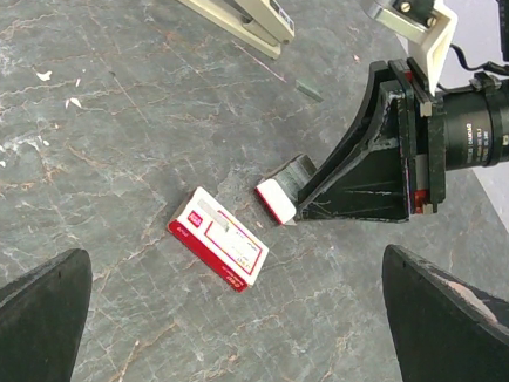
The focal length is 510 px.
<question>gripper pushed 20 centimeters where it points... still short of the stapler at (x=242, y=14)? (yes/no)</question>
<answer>Yes</answer>
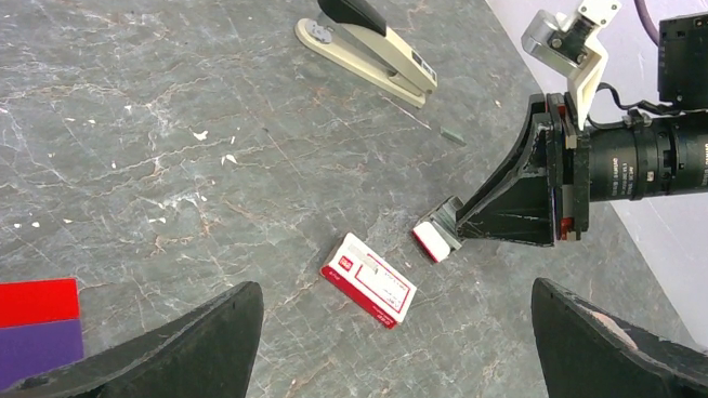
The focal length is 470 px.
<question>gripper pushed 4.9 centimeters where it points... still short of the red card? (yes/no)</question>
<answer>No</answer>
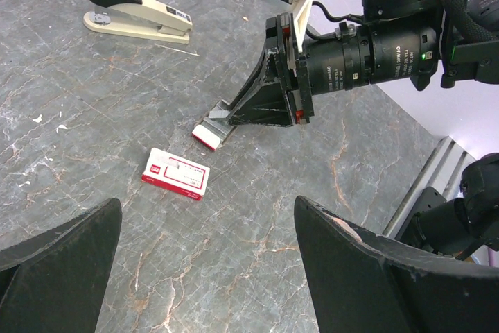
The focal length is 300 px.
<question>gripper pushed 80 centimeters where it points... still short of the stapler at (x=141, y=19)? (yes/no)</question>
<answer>No</answer>
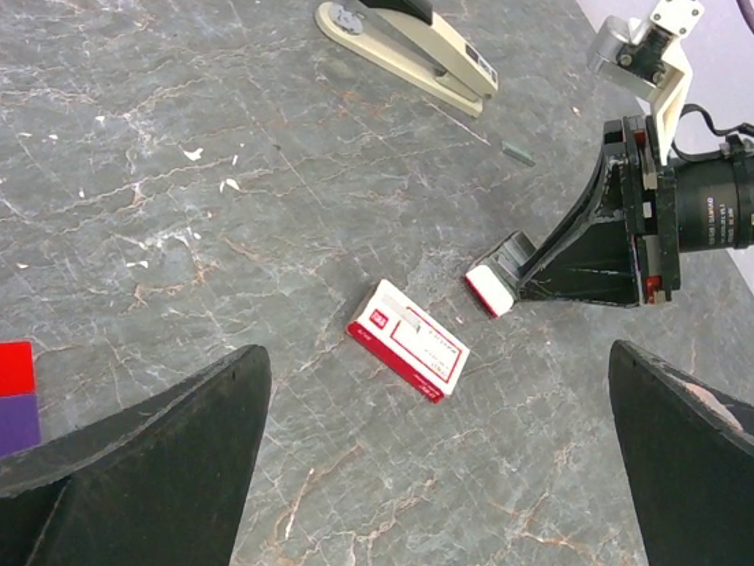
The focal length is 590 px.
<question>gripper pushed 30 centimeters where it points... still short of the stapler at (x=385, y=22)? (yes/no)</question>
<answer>Yes</answer>
